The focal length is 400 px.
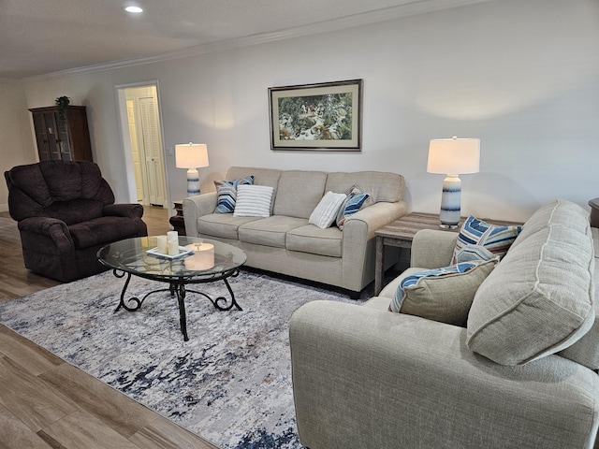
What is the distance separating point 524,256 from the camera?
4.25 ft

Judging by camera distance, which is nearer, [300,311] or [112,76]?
[300,311]

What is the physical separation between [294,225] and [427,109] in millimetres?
1531

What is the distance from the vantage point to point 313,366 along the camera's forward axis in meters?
1.39

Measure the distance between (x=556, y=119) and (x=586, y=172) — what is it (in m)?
0.45

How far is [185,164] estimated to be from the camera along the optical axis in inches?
176

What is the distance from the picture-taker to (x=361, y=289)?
3.20m

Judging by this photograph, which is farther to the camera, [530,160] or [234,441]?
[530,160]

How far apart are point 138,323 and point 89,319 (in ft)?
1.28

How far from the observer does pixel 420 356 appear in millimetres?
1174

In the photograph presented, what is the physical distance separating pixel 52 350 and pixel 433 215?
10.0 ft

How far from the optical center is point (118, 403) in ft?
6.55

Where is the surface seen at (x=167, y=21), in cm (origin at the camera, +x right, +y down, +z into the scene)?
(-119, -184, 360)

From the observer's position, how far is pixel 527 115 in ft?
10.0

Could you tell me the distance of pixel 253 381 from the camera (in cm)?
216

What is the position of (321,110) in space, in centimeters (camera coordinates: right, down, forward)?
(22, -115, 403)

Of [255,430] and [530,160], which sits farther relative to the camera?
[530,160]

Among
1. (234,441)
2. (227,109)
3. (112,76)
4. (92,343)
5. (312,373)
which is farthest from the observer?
(112,76)

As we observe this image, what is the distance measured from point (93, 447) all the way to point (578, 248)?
81.0 inches

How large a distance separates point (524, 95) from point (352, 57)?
5.01ft

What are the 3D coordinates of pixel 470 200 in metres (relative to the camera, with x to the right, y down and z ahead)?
(1.47, -0.20, 3.42)

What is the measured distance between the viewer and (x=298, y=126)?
13.8 ft

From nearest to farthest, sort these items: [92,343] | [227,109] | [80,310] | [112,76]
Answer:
[92,343], [80,310], [227,109], [112,76]
